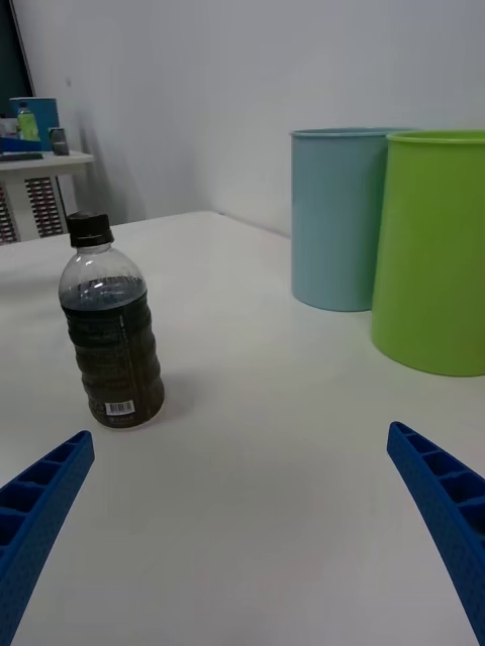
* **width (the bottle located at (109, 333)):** 6.5 cm
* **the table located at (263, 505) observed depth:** 27.8 cm
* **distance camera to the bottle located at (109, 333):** 30.3 cm
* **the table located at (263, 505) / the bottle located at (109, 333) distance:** 16.9 cm
